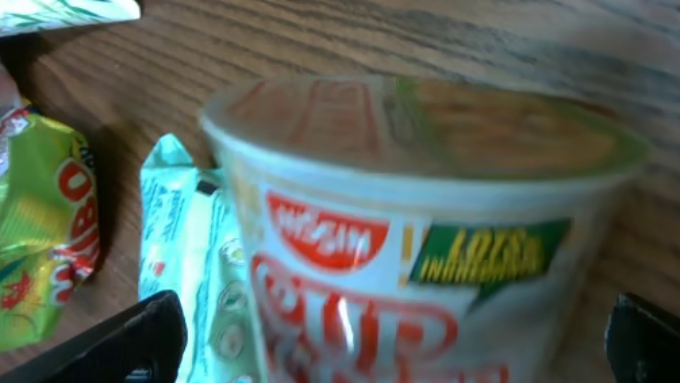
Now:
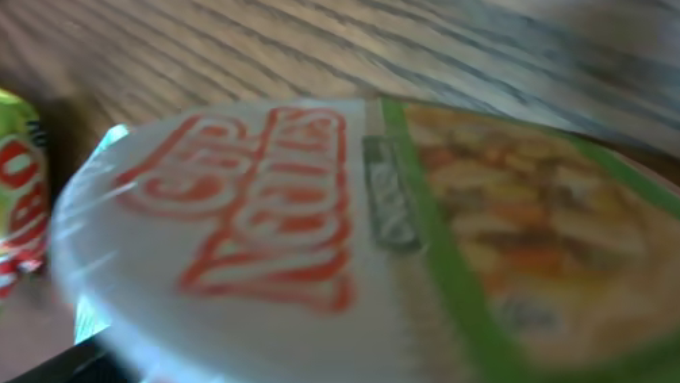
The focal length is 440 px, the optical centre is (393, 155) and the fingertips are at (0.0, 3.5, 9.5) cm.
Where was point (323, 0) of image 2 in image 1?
[315, 25]
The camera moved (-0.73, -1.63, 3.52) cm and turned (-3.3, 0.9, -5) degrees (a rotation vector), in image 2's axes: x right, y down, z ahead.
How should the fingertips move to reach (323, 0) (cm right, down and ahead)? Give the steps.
Match in image 1: (315, 25)
Lens distortion: small
Without the rotation = (315, 25) rotated by (3.3, -0.9, 5) degrees = (319, -10)
Parallax in y = -10 - 0 = -10 px
Pixels from centre = -10 - 155 = -165 px
Depth = (focal length * move down - pixels from centre * move ahead) / parallax = (440 * (-1.63) - (-165) * 3.52) / (-10) = (-717.2 - (-580.8)) / (-10) = -136.4 / (-10) = 13.6 cm
Right of the camera = (x - centre x) * depth / focal length = (323 - 393) * 13.6 / 440 = -2.2 cm
Down from the camera = (y - centre y) * depth / focal length = (0 - 155) * 13.6 / 440 = -4.8 cm
From the fingertips = (right, down, depth) - fingertips = (-2.2, -4.8, 13.6) - (0.0, 3.5, 9.5) = (-2.2, -8.3, 4.1) cm
Between the fingers? no
